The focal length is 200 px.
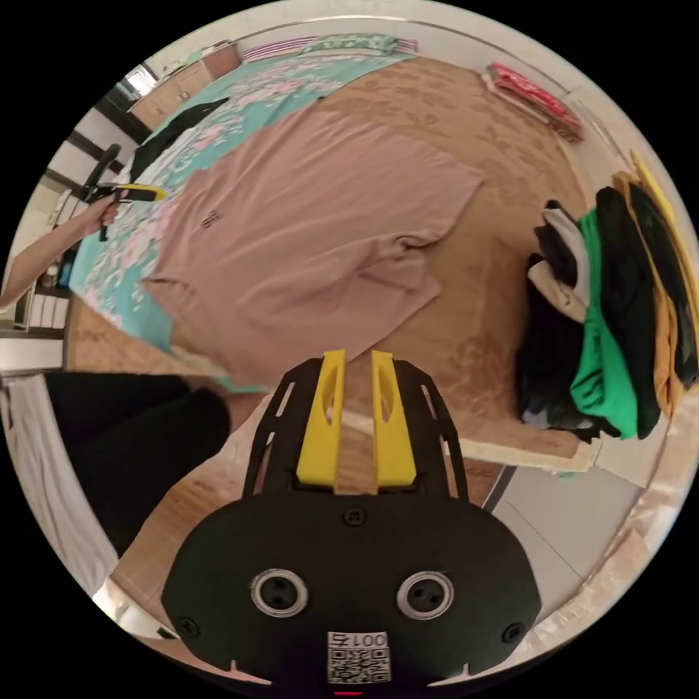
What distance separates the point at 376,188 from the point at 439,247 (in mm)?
188

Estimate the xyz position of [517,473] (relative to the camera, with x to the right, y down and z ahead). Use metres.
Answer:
(1.104, 0.773, 0.971)

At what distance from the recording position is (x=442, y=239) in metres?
0.360

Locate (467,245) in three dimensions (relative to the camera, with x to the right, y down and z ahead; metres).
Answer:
(0.244, -0.239, 0.360)

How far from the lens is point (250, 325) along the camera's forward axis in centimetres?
35.2

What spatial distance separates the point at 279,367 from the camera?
0.359 metres

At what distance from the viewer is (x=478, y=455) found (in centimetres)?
36.5

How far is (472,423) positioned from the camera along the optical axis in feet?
1.199

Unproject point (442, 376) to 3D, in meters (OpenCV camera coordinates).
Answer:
(0.169, 0.035, 0.365)

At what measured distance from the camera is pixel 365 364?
362 mm

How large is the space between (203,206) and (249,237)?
8.15 inches

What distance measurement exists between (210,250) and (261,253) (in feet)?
0.443

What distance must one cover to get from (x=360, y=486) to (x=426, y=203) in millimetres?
1310

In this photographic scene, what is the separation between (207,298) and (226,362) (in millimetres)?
140

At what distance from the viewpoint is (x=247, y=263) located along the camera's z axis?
35.3 centimetres

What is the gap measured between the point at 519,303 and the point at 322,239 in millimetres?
450

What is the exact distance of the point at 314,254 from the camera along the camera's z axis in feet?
1.172

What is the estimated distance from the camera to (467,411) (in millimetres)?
365
